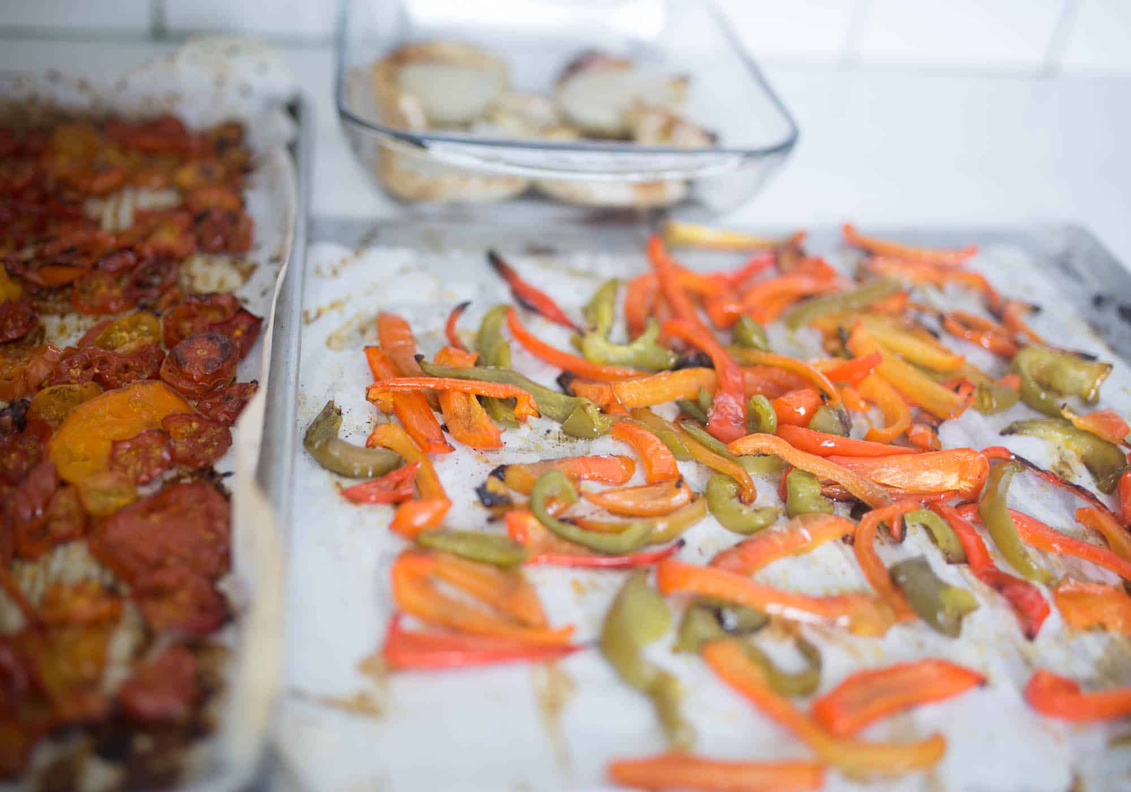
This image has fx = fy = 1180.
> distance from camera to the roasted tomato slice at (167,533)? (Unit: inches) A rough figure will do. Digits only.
16
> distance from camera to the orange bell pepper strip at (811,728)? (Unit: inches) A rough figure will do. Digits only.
15
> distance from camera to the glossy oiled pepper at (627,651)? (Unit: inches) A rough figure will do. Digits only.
16
